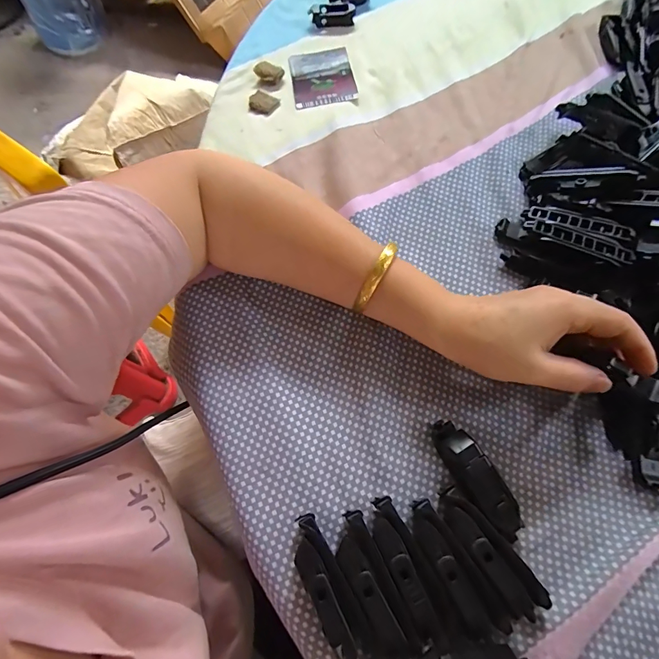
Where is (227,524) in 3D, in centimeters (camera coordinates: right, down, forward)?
(-9.9, 18.9, 37.3)

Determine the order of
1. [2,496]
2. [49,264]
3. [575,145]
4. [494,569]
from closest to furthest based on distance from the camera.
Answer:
1. [2,496]
2. [49,264]
3. [494,569]
4. [575,145]

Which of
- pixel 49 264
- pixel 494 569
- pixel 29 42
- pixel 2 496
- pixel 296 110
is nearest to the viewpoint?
pixel 2 496

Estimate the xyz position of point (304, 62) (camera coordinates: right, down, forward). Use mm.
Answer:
(-26, -280, 404)

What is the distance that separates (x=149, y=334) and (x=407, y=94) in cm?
100.5

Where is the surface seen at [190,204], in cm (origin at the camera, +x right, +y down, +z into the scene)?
(-9.7, -8.7, 26.8)

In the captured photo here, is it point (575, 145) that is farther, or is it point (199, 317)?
point (575, 145)

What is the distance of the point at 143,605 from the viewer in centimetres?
22.0

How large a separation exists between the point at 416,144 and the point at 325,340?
211 millimetres

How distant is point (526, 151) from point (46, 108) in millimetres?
2010

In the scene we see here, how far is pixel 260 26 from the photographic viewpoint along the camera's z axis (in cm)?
42.4

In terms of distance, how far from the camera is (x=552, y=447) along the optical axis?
263mm

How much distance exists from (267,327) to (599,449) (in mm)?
249

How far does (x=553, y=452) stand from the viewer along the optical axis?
0.262 metres

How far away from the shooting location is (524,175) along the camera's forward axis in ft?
1.130

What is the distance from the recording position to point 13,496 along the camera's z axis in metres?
0.170

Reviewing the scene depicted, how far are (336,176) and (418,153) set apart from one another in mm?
82

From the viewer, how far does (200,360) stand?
28.5 cm

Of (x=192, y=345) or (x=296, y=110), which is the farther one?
(x=296, y=110)

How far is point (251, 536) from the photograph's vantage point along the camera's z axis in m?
0.244

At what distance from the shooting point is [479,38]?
1.344 ft

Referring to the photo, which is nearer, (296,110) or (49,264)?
(49,264)

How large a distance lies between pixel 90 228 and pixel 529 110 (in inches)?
15.67
